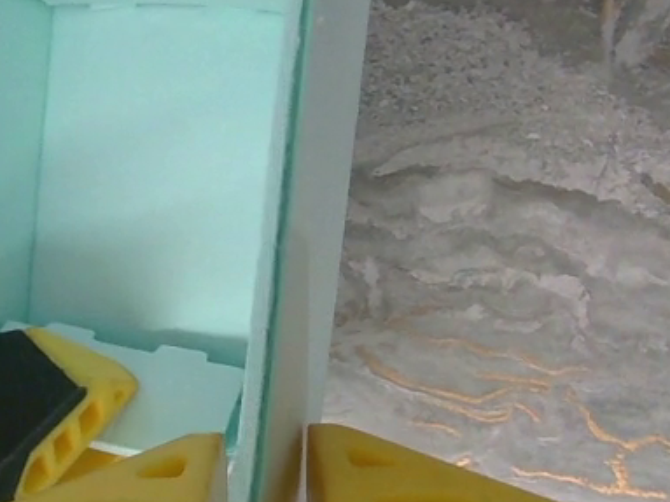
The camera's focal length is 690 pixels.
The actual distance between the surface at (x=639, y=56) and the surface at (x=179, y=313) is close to 6.8 in.
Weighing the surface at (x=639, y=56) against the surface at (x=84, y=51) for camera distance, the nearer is the surface at (x=639, y=56).
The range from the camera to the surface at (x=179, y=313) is 9.8 in.
